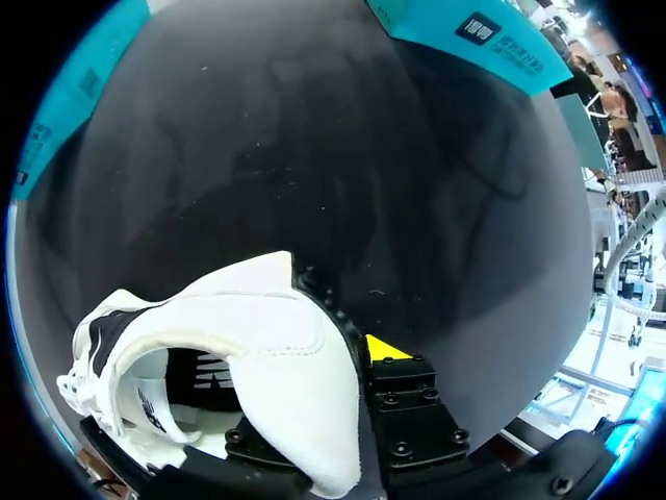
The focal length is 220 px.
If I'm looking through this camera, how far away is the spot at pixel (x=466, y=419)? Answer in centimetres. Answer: 20.5 cm.
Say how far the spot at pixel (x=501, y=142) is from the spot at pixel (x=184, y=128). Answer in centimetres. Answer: 35.0 cm.
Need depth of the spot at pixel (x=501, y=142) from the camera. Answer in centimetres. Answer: 20.4 cm.
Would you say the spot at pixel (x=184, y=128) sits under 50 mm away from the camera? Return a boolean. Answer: False
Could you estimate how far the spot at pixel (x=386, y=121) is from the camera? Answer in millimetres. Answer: 165 mm.
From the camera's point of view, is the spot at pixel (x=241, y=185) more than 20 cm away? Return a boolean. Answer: False
